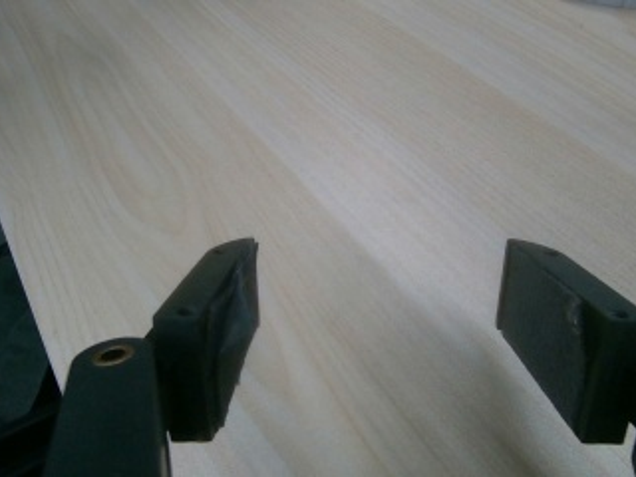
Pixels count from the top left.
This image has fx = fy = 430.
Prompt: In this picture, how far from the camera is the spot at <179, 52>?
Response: 21.9 centimeters

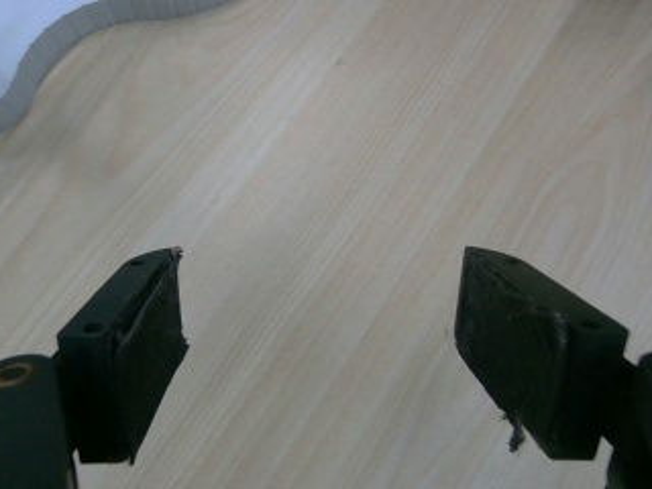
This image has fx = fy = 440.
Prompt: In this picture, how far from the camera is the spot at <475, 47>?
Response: 21.9 centimeters

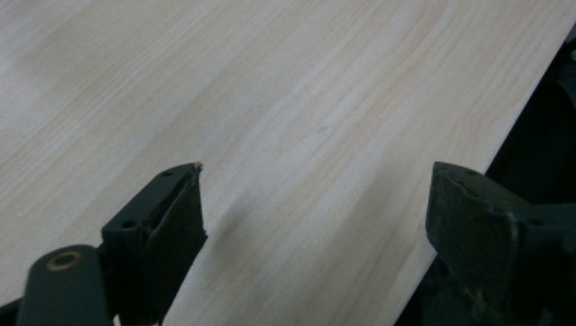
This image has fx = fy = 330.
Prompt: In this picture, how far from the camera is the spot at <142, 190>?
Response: 7.8 centimeters

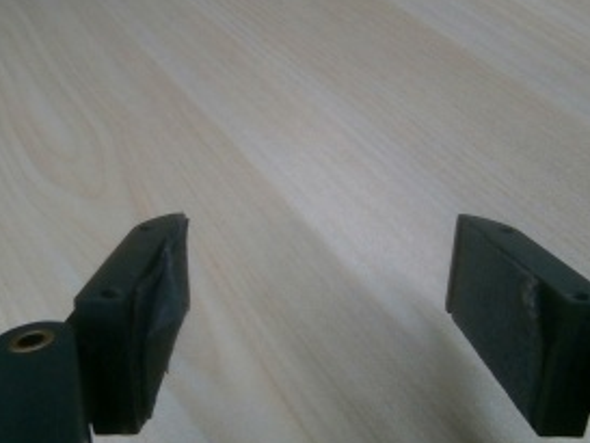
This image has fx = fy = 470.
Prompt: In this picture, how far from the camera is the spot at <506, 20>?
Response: 16.4 centimeters

